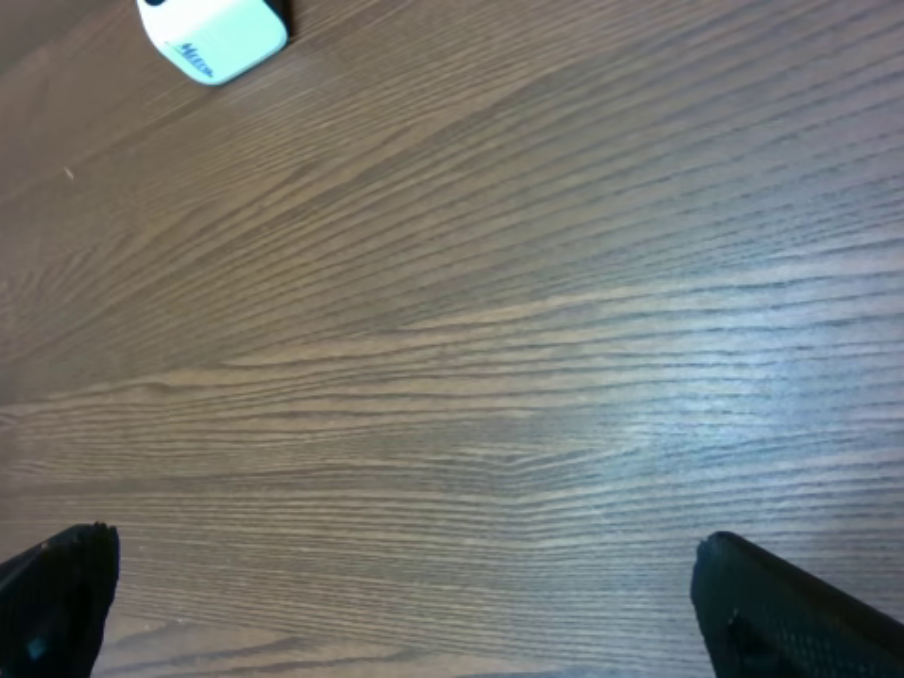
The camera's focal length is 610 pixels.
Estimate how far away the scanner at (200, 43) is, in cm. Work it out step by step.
True size ≈ 9.4 cm
Opposite edges: (151, 43), (289, 43)
Apparent size = 289 - 151 = 138 px
Depth = focal length × true size / apparent size = 610 × 9.4 / 138 = 41.6 cm
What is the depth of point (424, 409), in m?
0.32
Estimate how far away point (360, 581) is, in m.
0.32
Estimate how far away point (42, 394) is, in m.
0.51
